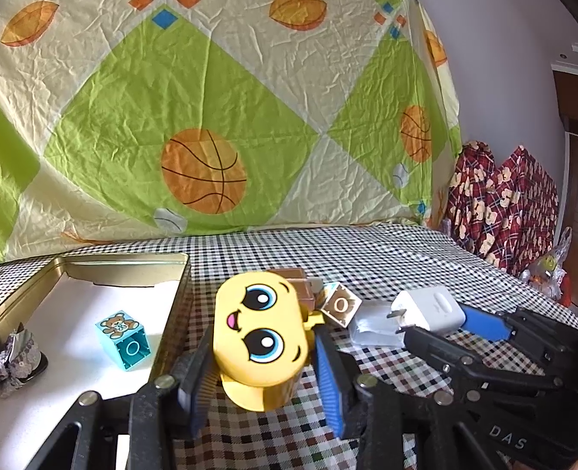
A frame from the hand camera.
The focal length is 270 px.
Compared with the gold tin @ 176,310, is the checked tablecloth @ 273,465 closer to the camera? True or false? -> true
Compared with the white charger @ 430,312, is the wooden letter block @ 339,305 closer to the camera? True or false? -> false
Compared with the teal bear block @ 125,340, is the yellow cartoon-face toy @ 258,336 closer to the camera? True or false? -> true
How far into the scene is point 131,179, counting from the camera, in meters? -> 0.387 meters
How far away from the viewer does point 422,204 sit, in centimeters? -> 67.4 centimeters
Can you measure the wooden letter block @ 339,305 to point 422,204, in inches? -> 22.6 inches
